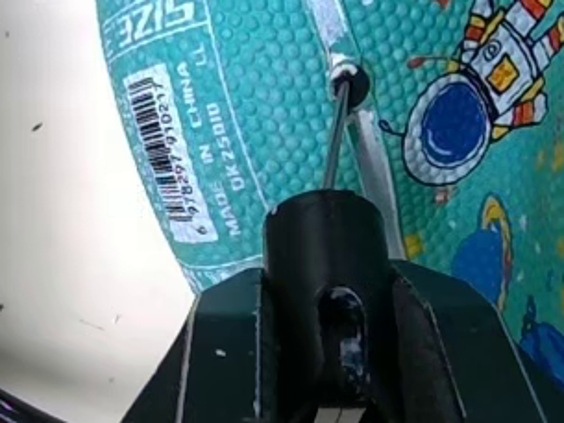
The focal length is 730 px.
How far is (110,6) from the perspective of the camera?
0.127m

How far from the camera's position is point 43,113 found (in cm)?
19.9

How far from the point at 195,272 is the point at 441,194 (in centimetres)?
4.6

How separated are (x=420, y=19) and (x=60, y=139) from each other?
0.389 ft

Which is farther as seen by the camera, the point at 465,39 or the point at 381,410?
the point at 465,39

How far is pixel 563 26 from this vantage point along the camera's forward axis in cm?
11.9

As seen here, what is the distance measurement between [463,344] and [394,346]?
0.014 metres

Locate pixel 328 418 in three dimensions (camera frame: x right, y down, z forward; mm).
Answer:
(6, 25, 87)

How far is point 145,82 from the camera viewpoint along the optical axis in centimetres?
12.0

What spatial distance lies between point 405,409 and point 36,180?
14.0cm

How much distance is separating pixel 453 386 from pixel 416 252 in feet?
0.187

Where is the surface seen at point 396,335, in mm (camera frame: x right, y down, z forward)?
(14, 16, 90)

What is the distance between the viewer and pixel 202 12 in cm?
11.3

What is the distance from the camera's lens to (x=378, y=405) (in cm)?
8.6

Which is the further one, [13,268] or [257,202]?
[13,268]

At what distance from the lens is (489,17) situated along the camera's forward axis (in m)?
0.120

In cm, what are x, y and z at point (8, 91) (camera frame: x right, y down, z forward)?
(-7.6, -3.3, 19.8)

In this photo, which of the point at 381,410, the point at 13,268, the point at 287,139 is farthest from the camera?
the point at 13,268

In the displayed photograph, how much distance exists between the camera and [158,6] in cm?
11.7

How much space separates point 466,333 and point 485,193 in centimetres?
5.0

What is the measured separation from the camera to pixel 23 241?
191 millimetres

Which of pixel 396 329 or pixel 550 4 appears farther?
pixel 550 4

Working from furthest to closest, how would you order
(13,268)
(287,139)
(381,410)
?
1. (13,268)
2. (287,139)
3. (381,410)
